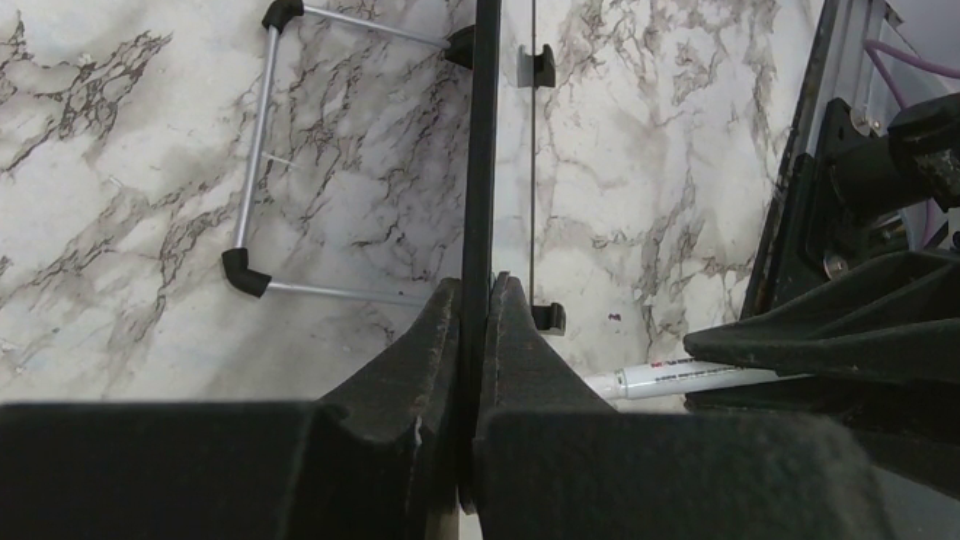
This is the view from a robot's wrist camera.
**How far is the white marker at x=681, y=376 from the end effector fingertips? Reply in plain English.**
The straight-line distance between the gripper tips and the white marker at x=681, y=376 is 3.1 inches.

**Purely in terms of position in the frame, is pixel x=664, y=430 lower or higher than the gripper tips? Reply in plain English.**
In the frame, pixel x=664, y=430 appears lower than the gripper tips.

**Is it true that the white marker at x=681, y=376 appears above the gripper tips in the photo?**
No.

